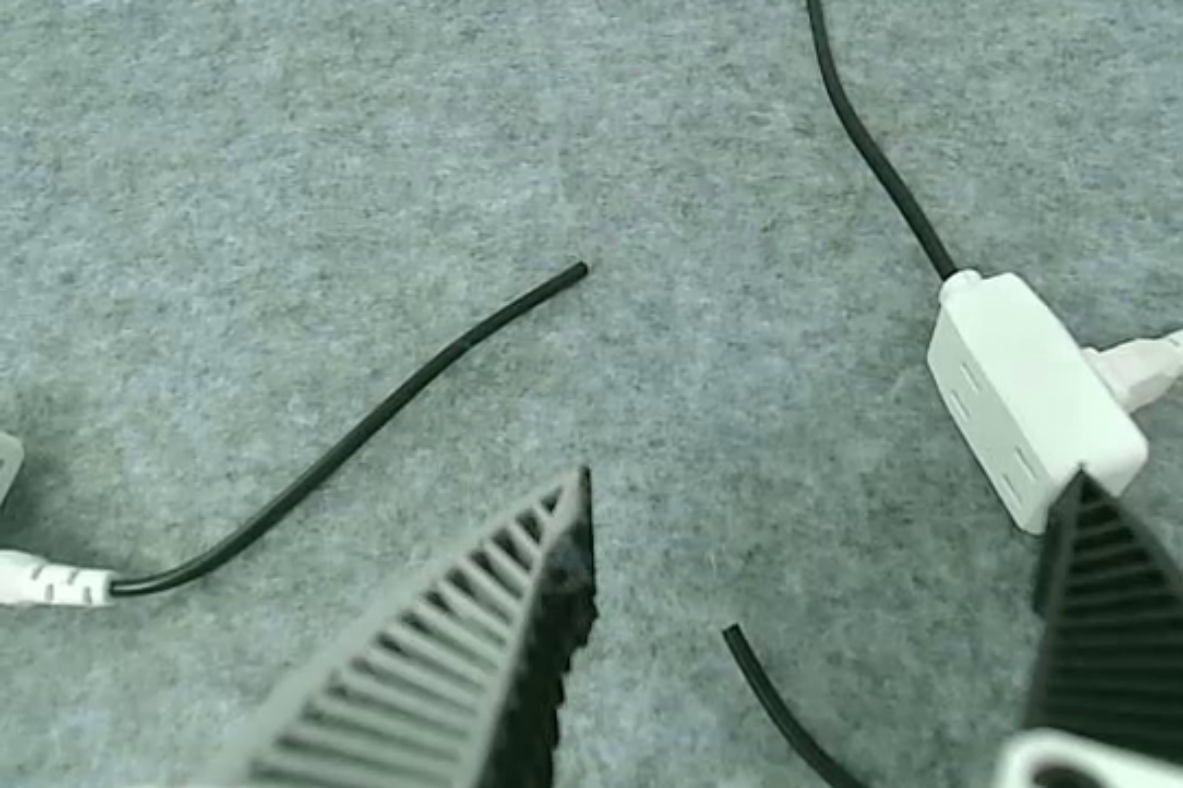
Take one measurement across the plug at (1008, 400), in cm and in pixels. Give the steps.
True span: about 3.1 cm
Edge pixels: (960, 431), (1084, 354)
Span in pixels = sqrt((1084 - 960)^2 + (431 - 354)^2) = 146 px
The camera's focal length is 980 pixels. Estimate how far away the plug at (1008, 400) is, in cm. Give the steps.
Distance = focal length * true span / span in pixels = 980 * 3.1 / 146 = 20.8 cm
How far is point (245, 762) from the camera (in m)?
0.077
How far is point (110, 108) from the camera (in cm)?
28.9
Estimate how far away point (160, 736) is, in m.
0.199
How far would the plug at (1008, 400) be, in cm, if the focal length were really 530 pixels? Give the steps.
Distance = focal length * true span / span in pixels = 530 * 3.1 / 146 = 11.3 cm
